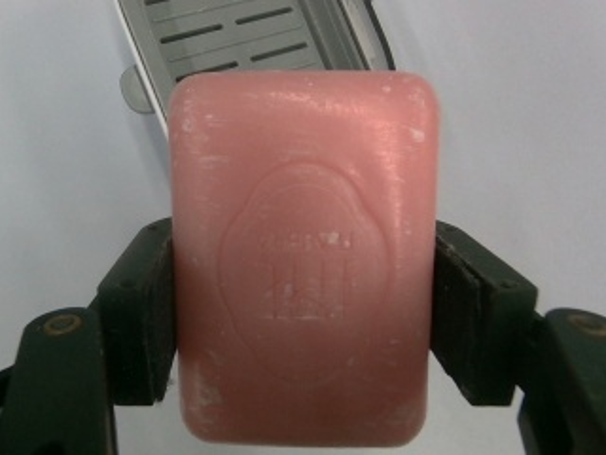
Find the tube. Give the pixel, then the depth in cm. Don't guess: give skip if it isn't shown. skip
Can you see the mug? Nope
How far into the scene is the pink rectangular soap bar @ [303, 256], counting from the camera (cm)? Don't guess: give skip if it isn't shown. 7.9 centimeters
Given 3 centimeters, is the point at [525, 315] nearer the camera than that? Nope
